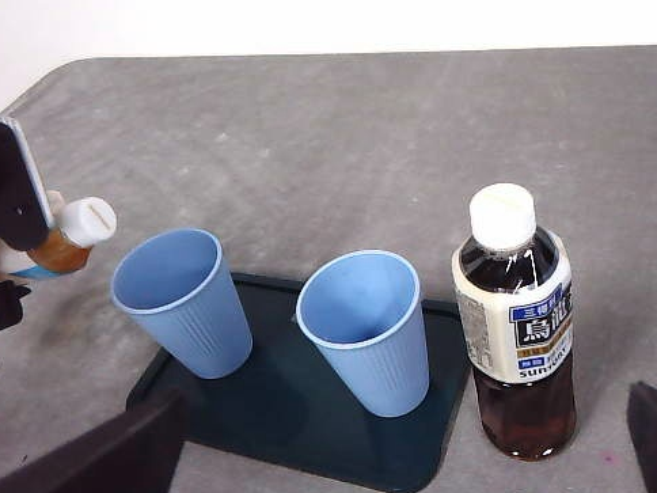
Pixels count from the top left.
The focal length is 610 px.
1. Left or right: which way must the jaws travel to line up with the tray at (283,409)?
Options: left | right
left
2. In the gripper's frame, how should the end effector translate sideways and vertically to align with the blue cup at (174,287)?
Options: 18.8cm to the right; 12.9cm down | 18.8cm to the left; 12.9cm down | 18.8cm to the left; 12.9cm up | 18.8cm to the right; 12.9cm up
18.8cm to the left; 12.9cm down
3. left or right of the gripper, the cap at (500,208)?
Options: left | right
right
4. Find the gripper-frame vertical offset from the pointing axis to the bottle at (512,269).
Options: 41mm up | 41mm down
41mm down
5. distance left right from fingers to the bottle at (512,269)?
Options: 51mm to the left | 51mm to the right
51mm to the right
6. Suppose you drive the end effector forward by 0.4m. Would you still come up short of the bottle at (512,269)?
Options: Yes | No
No
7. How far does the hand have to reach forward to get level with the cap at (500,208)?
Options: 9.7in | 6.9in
6.9in
